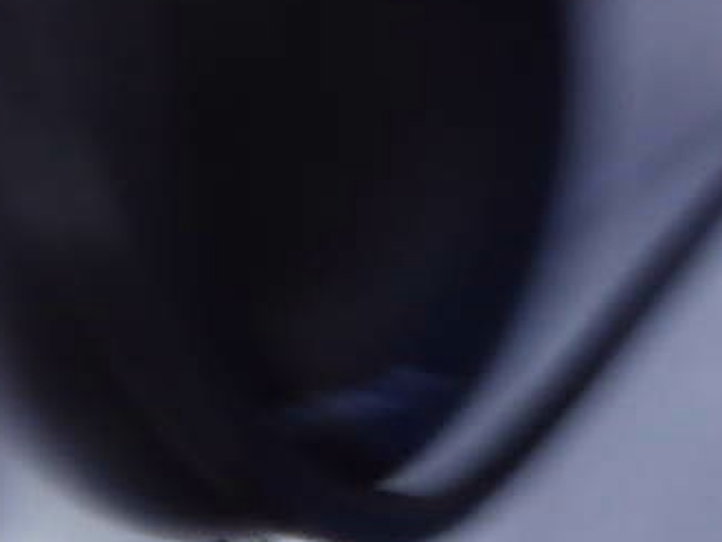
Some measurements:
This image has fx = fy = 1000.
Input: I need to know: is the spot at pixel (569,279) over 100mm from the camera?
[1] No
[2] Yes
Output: [2]
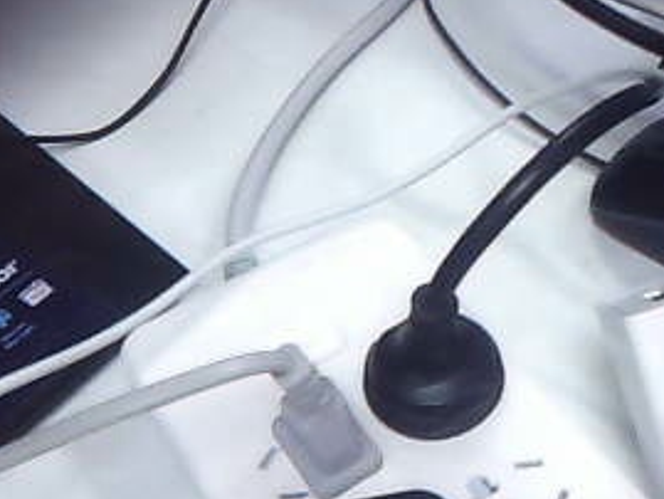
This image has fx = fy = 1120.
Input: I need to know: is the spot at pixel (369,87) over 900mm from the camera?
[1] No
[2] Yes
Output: [1]
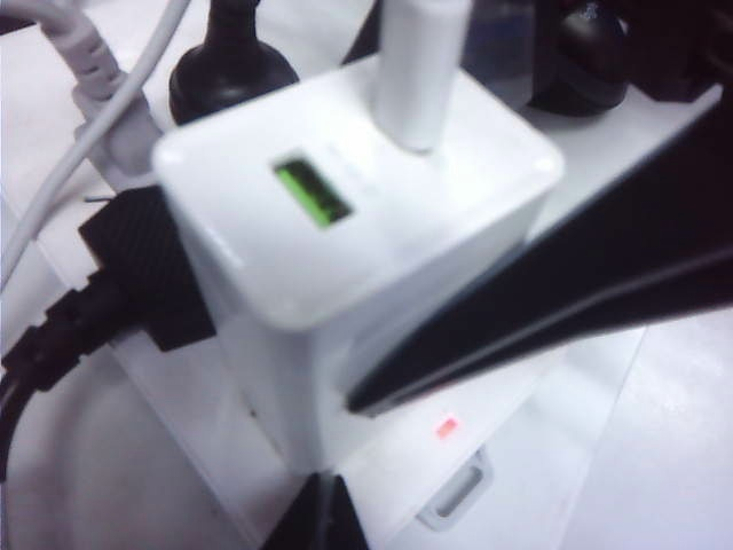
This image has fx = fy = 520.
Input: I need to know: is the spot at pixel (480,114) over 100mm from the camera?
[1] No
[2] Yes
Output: [1]
